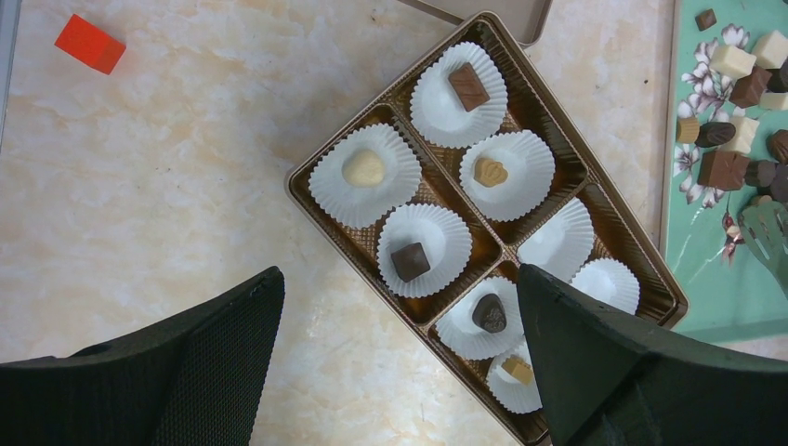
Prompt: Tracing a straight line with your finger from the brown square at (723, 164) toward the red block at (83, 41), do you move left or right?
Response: Left

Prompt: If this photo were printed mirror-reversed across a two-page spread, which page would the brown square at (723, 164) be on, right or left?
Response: Left

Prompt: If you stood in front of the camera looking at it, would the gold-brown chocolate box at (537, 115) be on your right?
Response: No

